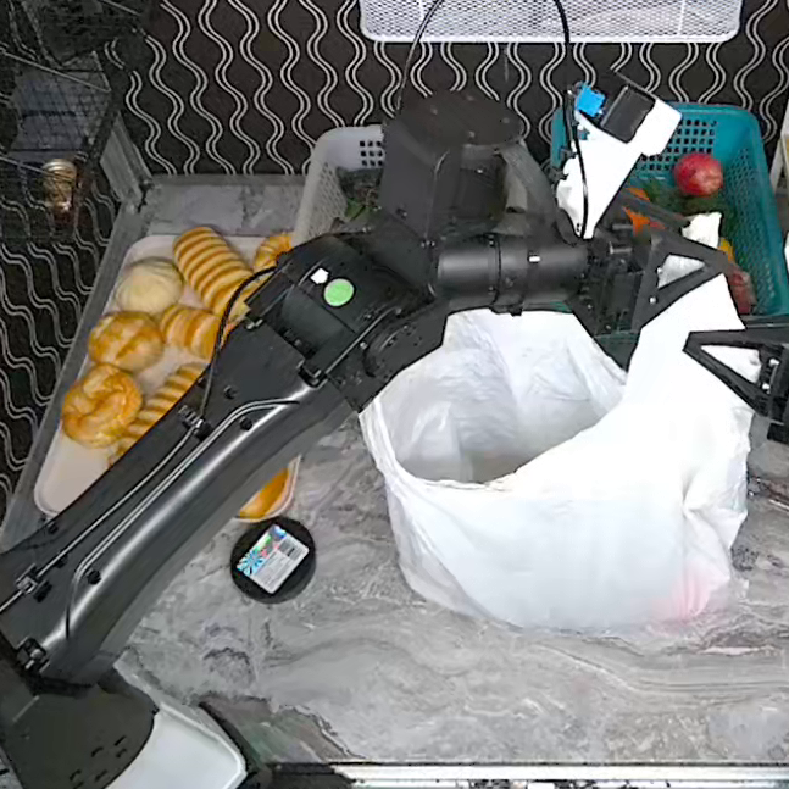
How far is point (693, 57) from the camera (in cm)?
113.0
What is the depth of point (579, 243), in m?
0.54
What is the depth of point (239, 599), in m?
0.88
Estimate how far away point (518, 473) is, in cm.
69.2
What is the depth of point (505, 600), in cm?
81.1
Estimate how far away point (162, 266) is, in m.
1.10
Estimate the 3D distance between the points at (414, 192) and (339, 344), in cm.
8.6
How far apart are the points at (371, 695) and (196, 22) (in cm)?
77.2
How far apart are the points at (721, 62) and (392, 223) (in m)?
0.76
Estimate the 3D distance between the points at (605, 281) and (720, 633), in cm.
49.8
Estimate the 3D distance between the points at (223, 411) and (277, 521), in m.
0.51
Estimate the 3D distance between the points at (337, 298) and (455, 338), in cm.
31.1
